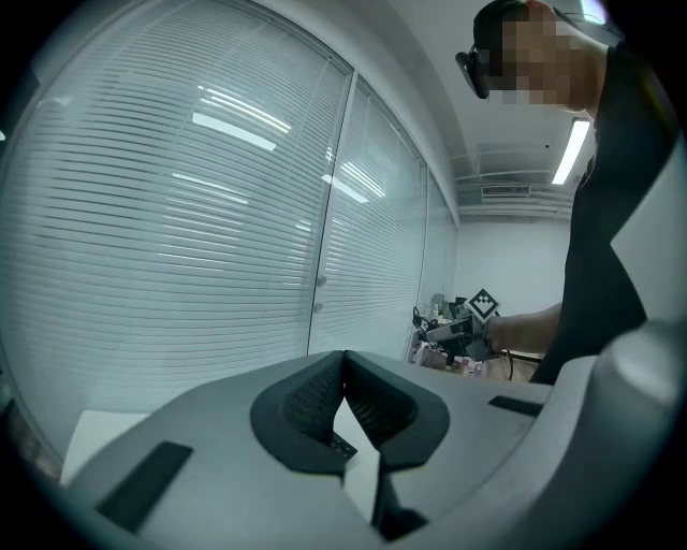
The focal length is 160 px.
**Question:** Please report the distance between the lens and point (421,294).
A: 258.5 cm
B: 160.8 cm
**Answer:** B

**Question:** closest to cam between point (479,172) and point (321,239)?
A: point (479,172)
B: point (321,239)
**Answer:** B

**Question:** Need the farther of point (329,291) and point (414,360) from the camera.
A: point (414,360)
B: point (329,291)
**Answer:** A

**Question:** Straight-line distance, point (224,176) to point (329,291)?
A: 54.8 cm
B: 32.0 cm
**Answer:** A

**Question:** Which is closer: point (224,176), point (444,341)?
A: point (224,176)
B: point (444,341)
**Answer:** B

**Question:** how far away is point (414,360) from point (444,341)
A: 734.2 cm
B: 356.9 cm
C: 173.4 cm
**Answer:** C

